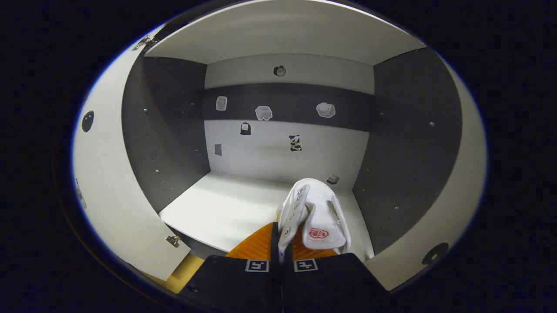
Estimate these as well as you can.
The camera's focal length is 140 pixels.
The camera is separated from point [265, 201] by 345 mm.
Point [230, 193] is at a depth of 362 mm.
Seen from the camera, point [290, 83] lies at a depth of 306 mm.
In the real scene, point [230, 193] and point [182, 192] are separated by 149 mm, point to point.
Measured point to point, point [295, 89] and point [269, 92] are 69 mm apart.
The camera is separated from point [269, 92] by 327 mm.
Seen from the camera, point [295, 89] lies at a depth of 312 mm.
